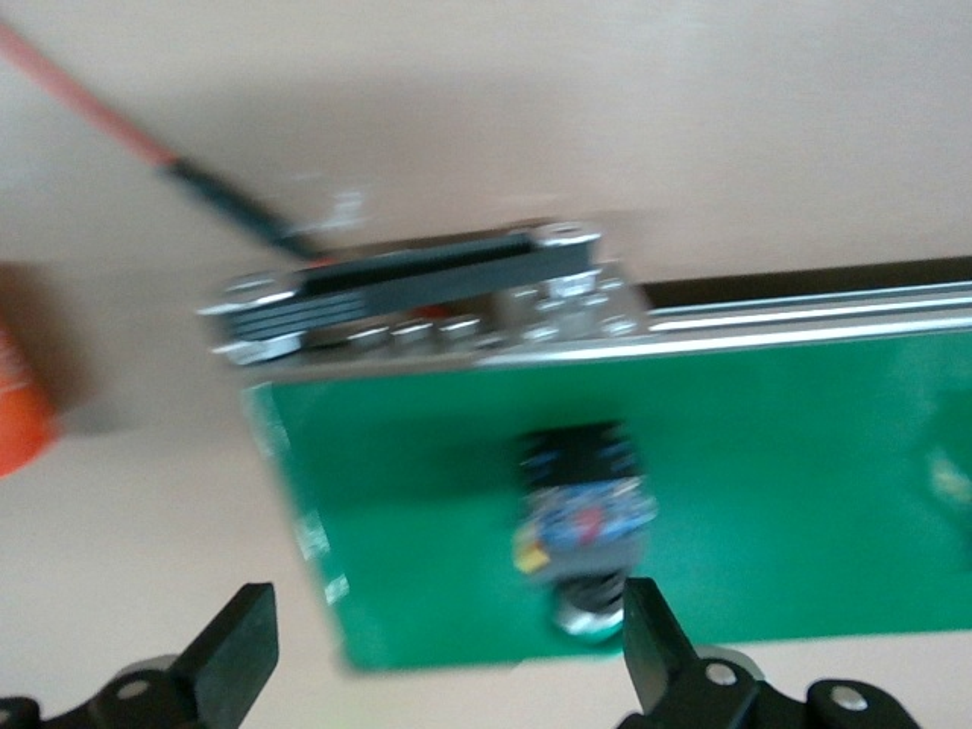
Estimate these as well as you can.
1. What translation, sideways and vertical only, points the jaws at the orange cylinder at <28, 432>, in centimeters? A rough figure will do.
18 centimeters to the left, 3 centimeters up.
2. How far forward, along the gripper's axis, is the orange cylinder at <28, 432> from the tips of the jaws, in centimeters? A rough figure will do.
8 centimeters.
